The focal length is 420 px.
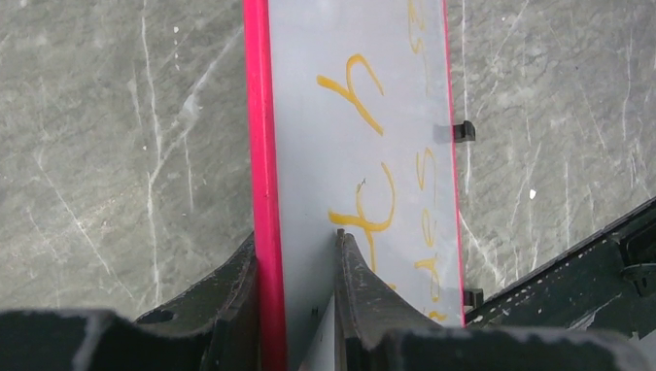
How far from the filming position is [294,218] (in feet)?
0.42

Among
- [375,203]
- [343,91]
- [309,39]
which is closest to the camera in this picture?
[309,39]

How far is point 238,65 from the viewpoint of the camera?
338mm

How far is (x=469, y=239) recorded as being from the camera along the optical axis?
0.40 m

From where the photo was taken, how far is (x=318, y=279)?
0.14m

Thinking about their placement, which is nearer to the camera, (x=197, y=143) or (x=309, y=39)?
(x=309, y=39)

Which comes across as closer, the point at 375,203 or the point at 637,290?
the point at 375,203

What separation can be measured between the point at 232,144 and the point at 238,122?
1.8 cm

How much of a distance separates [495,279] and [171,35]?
36.4cm

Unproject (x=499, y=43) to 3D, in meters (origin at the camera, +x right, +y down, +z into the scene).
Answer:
(0.173, -0.144, 0.427)

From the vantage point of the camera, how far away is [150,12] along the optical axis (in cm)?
31.8

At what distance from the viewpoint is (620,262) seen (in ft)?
1.53

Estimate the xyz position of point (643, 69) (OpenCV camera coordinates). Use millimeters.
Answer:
(373, -137, 497)

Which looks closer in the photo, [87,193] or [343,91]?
[343,91]

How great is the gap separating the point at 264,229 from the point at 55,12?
0.29 metres

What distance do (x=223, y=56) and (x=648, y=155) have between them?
1.612ft

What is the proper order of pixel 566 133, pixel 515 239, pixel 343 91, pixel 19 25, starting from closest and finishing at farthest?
pixel 343 91 < pixel 19 25 < pixel 515 239 < pixel 566 133

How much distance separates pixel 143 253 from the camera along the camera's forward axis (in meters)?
0.31

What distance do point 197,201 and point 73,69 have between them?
0.424 feet

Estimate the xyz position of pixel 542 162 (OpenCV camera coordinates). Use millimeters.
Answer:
(224, -24, 438)

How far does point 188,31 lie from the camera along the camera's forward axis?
32.6 cm

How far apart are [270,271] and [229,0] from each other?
29.4 centimetres

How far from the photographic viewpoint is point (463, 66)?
0.41 meters
